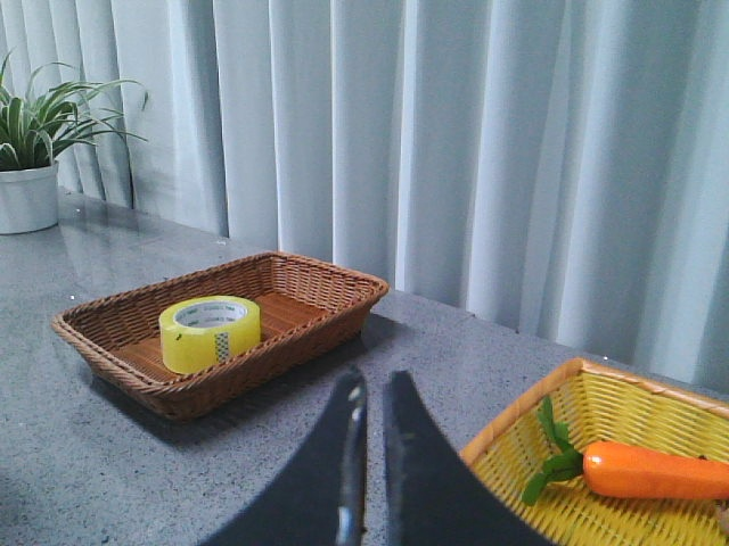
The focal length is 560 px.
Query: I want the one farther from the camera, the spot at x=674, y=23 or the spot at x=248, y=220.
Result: the spot at x=248, y=220
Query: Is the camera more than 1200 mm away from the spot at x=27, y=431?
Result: nope
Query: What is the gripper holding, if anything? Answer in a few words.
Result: Nothing
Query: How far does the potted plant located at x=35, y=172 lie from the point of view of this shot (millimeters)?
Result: 1118 mm
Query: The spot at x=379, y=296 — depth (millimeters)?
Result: 692 mm
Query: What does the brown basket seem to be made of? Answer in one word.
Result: Wicker
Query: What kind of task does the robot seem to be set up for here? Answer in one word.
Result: Sorting
